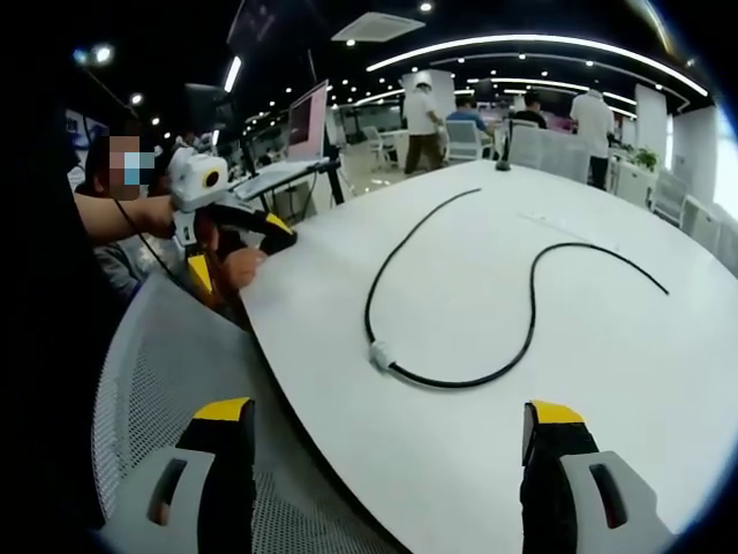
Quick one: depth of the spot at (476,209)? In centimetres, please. approximately 54.6 cm
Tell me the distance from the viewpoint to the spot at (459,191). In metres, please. approximately 0.672 m
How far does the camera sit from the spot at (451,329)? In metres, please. approximately 0.282 m
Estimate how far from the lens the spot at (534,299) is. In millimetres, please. approximately 286 mm
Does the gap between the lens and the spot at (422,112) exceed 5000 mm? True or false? false
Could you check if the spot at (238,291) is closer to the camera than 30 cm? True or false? false
